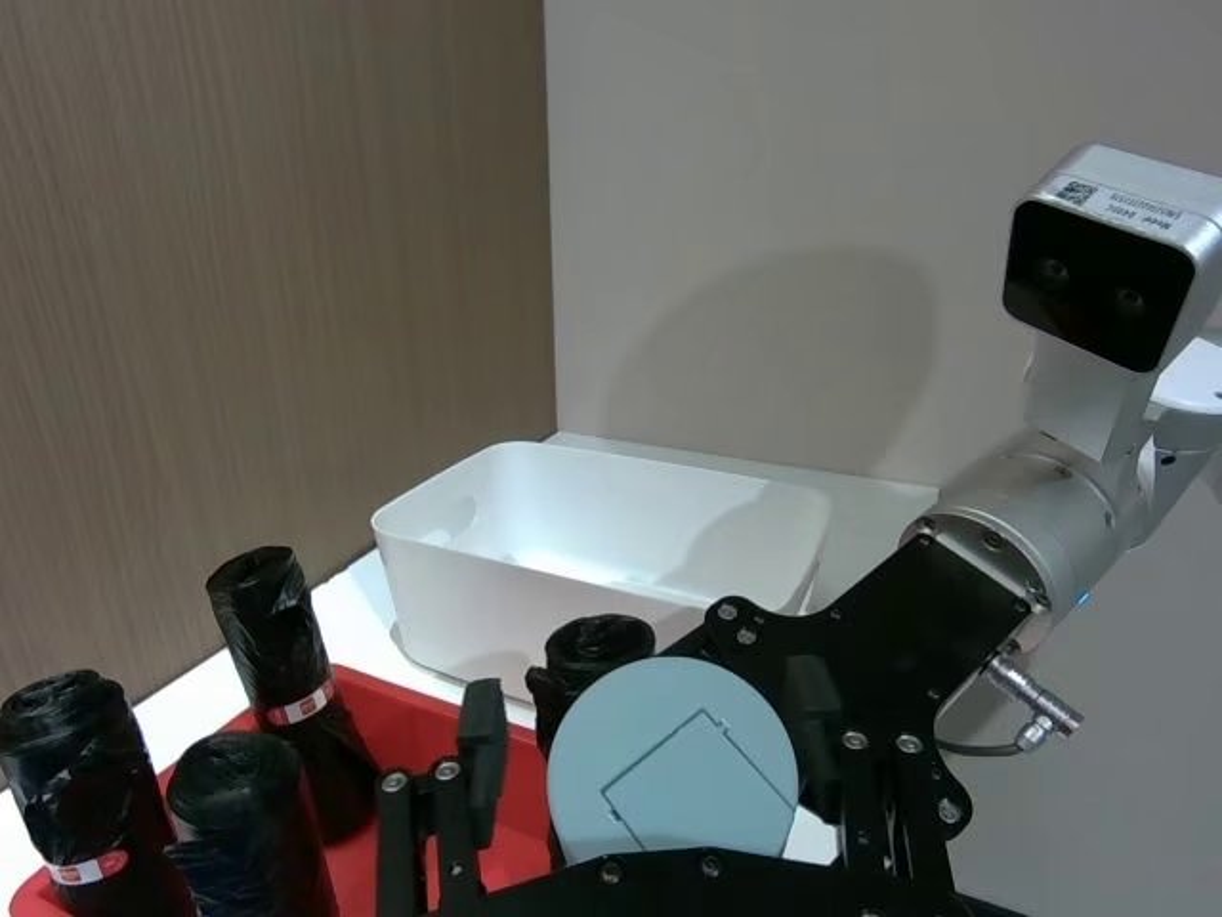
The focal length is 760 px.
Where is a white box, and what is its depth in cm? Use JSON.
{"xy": [531, 535], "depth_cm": 68.8}
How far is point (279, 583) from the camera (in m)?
0.356
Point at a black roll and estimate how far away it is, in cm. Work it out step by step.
Position in the image: (249, 851)
Opposite edges: (176, 825), (316, 825)
Size in the image = 316 - 176 = 140 px
Physical size ~ 4.5 cm
Distance from the camera = focal length * physical size / size in the image = 760 * 4.5 / 140 = 24.4 cm
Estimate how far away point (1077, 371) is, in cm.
21.2
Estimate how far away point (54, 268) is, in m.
0.433
